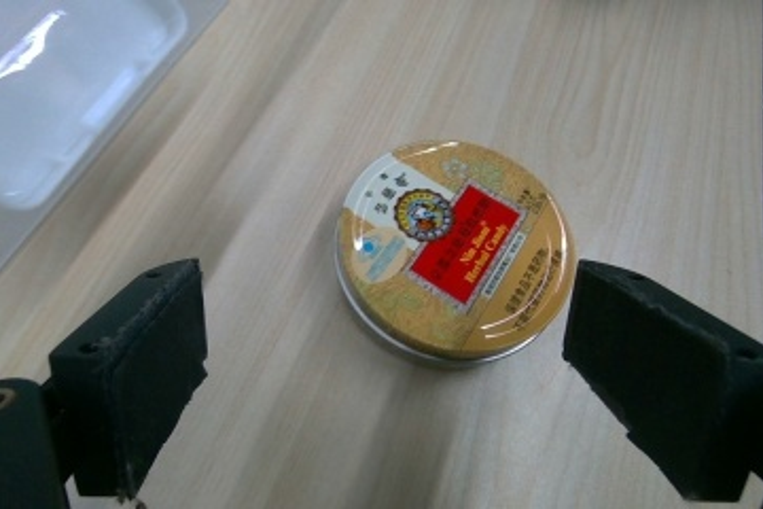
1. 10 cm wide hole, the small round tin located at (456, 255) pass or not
yes
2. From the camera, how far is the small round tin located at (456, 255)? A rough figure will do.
13 cm
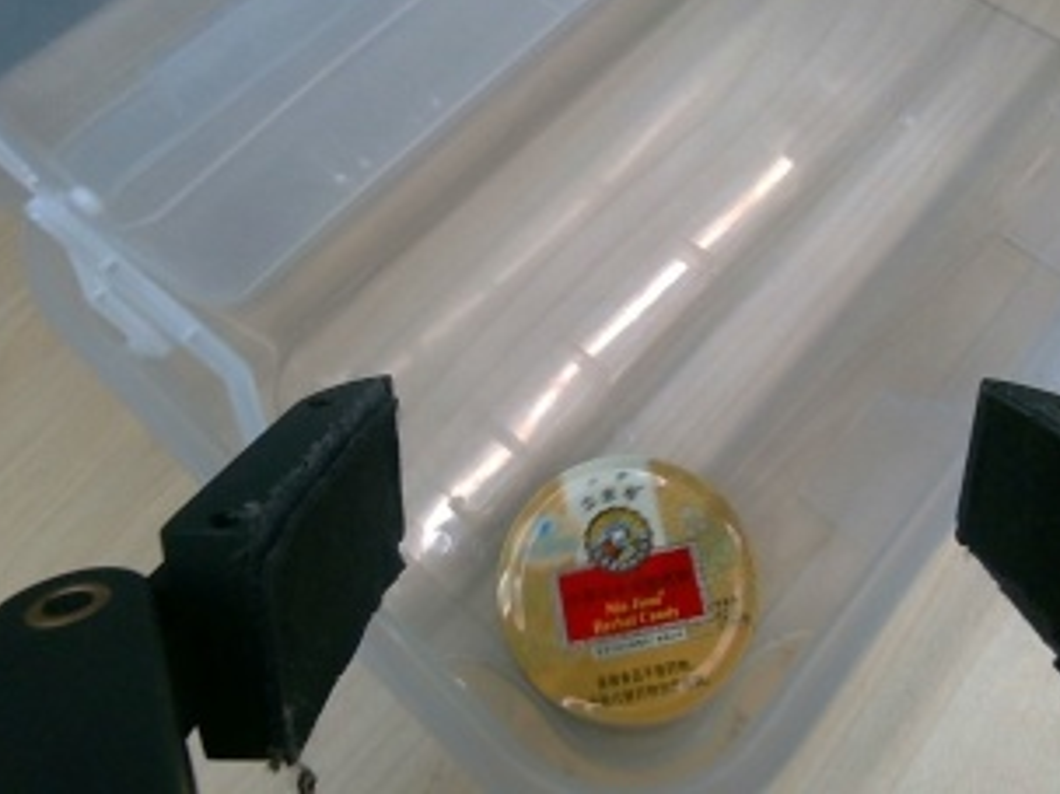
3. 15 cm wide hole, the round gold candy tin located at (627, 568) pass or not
yes
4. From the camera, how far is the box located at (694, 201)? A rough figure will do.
28 cm
